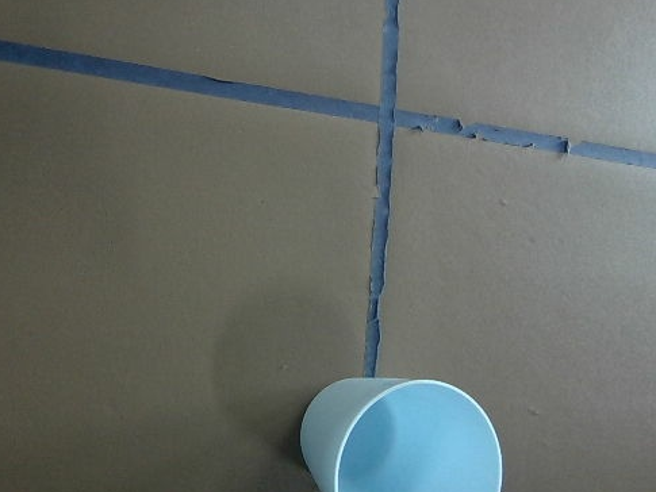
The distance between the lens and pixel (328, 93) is 35.0 cm.
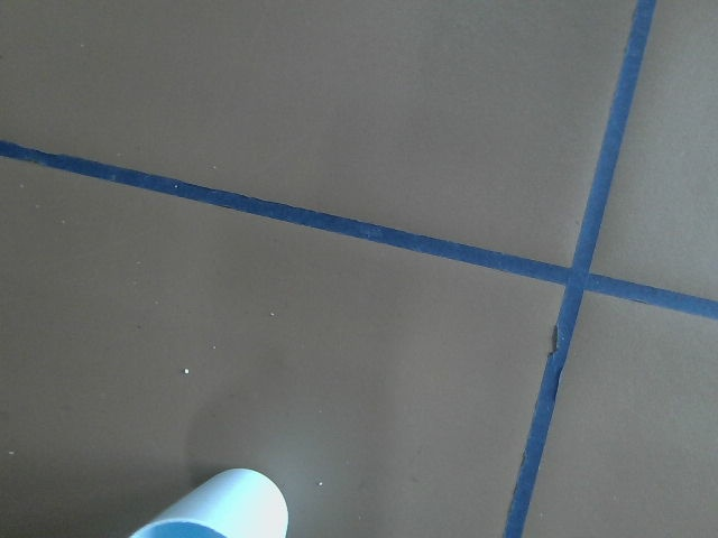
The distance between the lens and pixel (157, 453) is 32.9 cm.
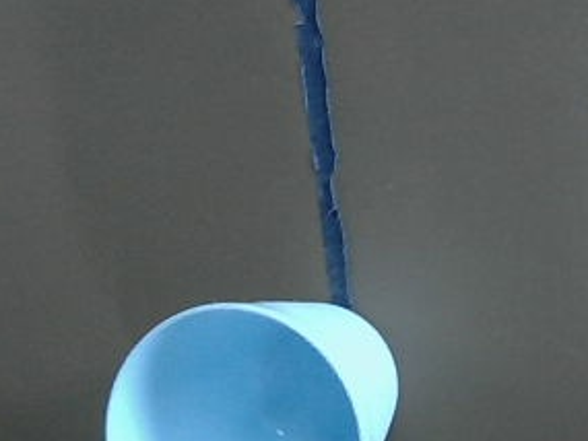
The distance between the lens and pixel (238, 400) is 33.2 cm.
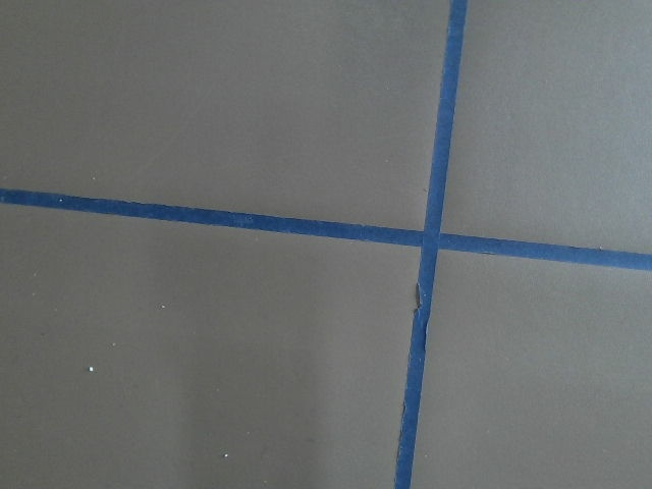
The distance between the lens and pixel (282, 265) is 30.8 cm.
